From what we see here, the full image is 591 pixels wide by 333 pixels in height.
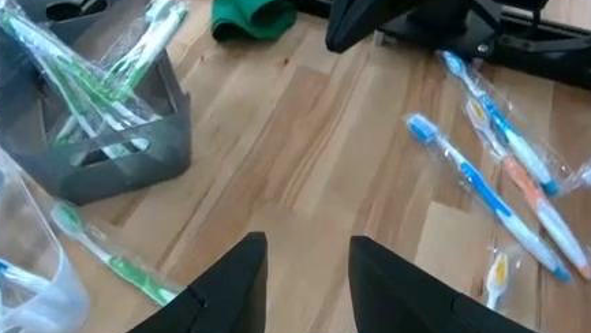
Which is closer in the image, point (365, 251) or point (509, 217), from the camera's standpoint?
point (365, 251)

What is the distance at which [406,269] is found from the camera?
8.4 cm

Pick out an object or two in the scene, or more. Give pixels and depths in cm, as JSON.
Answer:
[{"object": "green toothbrush", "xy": [116, 264], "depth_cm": 32.3}]

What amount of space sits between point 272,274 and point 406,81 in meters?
0.257

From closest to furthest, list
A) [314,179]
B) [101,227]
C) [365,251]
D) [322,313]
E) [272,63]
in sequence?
[365,251]
[322,313]
[101,227]
[314,179]
[272,63]

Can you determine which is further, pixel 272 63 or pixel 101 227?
pixel 272 63

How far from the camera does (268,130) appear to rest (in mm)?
420

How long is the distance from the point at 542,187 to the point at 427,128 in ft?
0.357

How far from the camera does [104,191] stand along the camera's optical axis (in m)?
0.354

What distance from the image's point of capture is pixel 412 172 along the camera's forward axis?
40.1 centimetres

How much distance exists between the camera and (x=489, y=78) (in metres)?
0.479

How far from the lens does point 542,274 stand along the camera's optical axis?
1.141ft

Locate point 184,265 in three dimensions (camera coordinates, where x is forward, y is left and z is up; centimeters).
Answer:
(33.1, 8.5, -7.6)

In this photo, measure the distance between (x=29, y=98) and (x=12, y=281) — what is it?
17.4 centimetres

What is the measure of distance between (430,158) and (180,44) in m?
0.292

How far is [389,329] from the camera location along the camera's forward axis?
7.9 centimetres

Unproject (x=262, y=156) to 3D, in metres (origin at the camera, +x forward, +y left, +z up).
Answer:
(0.401, 0.030, 0.009)

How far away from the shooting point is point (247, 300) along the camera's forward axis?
0.074 meters
